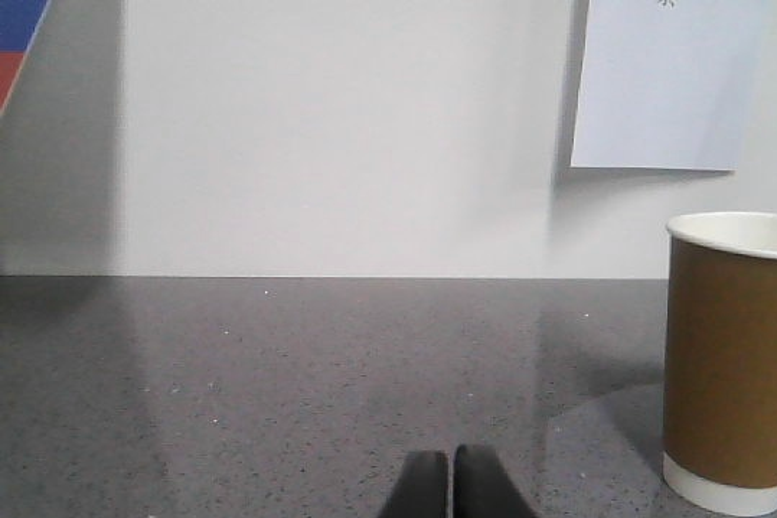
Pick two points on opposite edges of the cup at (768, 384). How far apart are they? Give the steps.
Physical size ≈ 14.7 cm
Opposite edges: (765, 513), (772, 213)
Size in pixels = √((772 - 765)² + (513 - 213)²) = 300 px
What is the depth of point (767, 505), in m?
0.336
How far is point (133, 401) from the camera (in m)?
0.425
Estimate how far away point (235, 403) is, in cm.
42.9
